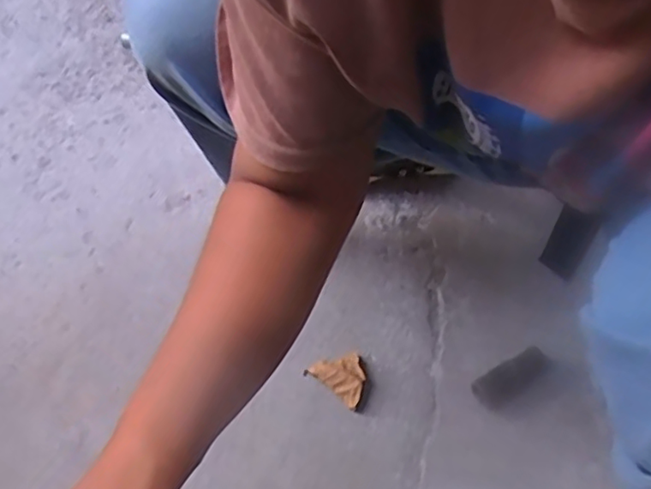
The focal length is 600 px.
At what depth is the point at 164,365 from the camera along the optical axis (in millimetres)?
318

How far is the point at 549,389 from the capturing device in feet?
1.961

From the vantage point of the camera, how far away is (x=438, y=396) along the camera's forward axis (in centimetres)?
60.3

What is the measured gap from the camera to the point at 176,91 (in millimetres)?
419

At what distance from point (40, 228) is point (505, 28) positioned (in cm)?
68.3

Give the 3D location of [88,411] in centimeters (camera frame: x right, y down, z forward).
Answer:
(-24.6, 17.3, 62.3)

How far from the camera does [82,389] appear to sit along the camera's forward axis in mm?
637

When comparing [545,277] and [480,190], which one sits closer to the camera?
[545,277]

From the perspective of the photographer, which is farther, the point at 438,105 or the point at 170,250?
the point at 170,250

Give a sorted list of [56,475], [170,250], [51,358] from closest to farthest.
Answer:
[56,475], [51,358], [170,250]

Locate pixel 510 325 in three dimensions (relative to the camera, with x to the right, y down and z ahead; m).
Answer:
(0.196, 0.086, 0.633)

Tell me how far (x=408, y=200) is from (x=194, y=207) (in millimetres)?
273

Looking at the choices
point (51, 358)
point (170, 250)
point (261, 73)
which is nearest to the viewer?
point (261, 73)

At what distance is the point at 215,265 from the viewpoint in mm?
364

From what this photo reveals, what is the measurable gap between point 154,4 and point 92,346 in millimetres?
427

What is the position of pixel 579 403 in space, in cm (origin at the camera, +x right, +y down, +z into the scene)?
(25.0, 15.6, 58.9)

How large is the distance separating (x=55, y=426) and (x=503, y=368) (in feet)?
1.496

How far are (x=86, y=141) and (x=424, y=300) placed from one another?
1.722 ft

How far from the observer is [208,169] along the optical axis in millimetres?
784

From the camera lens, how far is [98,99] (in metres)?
0.895

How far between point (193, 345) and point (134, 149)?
566mm

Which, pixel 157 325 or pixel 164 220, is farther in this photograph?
pixel 164 220

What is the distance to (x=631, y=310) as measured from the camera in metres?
0.232
